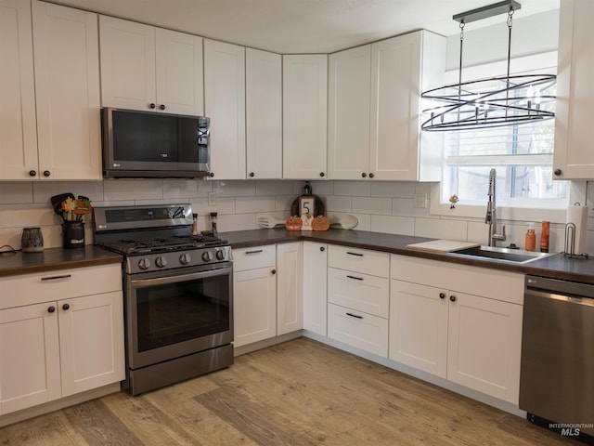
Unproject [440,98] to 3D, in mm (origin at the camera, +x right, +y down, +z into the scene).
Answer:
(859, -748, 2840)

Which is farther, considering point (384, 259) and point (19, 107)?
point (384, 259)

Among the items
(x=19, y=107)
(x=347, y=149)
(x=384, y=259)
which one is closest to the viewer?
(x=19, y=107)

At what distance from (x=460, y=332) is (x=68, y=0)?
296 centimetres

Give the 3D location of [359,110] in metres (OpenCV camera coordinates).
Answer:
(0.48, -0.86, 3.63)

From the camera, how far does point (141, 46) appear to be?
3.08 metres

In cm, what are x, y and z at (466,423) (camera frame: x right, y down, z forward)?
(92, 108, 257)

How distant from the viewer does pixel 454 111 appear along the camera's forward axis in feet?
10.9

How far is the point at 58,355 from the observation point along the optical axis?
8.52 feet

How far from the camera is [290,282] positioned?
3.68 meters

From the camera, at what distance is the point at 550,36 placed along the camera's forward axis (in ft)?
9.48

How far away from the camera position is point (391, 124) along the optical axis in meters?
3.43

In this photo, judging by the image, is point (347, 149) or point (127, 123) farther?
point (347, 149)

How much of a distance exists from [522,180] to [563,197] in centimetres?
28

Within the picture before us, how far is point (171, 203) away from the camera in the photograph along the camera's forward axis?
11.8 ft

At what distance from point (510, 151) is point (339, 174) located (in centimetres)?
126

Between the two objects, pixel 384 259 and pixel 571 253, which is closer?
pixel 571 253

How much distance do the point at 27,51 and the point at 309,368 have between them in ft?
8.57

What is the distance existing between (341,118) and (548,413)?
7.99ft

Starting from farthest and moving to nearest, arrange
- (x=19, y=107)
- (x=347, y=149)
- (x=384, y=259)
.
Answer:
(x=347, y=149)
(x=384, y=259)
(x=19, y=107)

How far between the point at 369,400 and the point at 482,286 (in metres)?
0.94

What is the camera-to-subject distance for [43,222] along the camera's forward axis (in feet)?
9.95

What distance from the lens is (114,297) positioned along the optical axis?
2.78 metres
